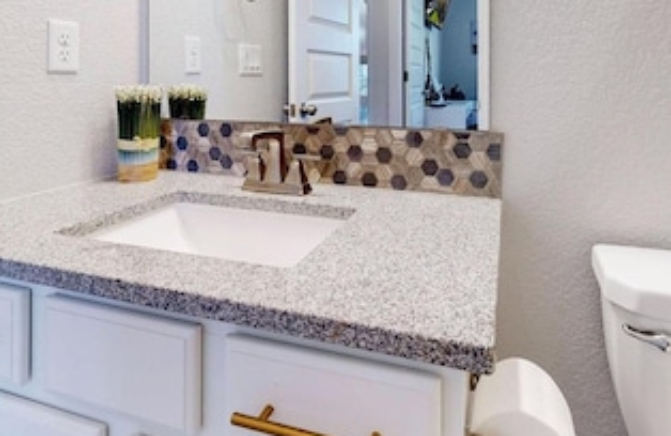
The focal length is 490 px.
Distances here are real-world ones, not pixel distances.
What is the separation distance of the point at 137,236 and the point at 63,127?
32cm

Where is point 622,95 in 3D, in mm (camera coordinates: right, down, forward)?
(536, -232, 867)

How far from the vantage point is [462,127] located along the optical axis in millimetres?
991

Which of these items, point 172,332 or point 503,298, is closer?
point 172,332

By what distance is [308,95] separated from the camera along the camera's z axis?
3.71 ft

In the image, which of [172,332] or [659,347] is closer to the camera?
[172,332]

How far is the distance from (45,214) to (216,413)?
491mm

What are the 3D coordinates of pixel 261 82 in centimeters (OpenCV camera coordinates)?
(-18, -34, 116)

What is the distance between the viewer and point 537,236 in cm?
98

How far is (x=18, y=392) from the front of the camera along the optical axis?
73 cm

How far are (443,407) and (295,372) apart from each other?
0.15 metres

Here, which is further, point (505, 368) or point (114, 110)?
point (114, 110)

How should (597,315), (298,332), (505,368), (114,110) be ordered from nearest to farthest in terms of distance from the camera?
(298,332)
(505,368)
(597,315)
(114,110)

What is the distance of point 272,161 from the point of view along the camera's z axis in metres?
1.03

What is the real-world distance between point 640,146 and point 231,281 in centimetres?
77

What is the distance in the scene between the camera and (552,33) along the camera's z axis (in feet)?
2.91

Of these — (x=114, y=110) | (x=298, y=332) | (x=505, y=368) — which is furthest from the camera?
(x=114, y=110)

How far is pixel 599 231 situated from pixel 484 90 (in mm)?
346

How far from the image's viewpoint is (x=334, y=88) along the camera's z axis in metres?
1.11

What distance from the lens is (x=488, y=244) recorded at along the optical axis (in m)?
0.71

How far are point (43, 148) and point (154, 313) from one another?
58cm

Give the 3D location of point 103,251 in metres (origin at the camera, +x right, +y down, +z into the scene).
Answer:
(-0.31, 0.04, 0.68)

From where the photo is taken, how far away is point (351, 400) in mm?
534
